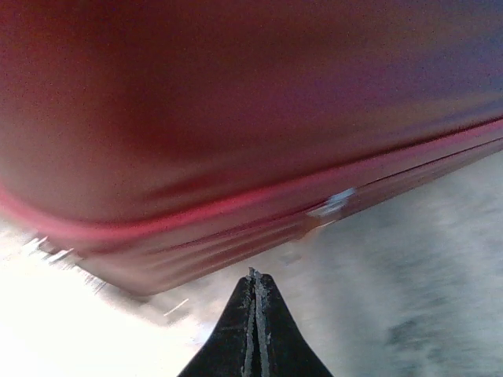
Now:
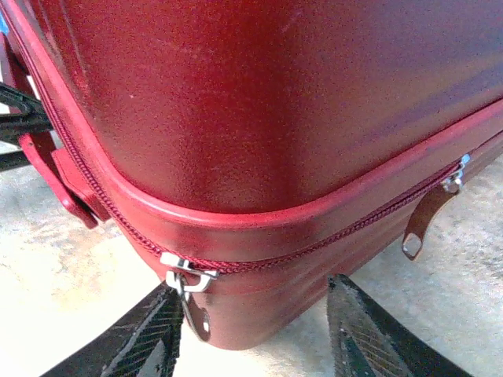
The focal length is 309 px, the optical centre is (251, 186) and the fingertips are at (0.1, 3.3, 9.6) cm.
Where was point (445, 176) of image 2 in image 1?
[310, 209]
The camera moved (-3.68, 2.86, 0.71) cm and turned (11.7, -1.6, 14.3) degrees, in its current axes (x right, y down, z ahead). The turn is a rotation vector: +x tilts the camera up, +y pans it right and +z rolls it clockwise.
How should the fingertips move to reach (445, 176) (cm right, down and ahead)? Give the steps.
Same point in image 1: (310, 209)
Lens distortion: small
Corrected for the turn = (310, 209) rotated by (-11.7, 1.6, -14.3) degrees = (333, 257)
Disparity in x = 333 - 445 = -112 px
Pixels from centre = 333 - 251 = 82 px
Depth = (focal length * move right - pixels from centre * move ahead) / disparity = (309 * (-3.68) - 82 * 0.71) / (-112) = (-1137.12 - 58.22) / (-112) = -1195.34 / (-112) = 10.7 cm
Right of the camera = (x - centre x) * depth / focal length = (445 - 251) * 10.7 / 309 = 6.7 cm
Down from the camera = (y - centre y) * depth / focal length = (176 - 186) * 10.7 / 309 = -0.3 cm
Offset = (right, down, depth) - fingertips = (6.7, -0.3, 10.7) - (0.1, 3.3, 9.6) = (6.6, -3.6, 1.1) cm
Is that point where the fingertips would close? no
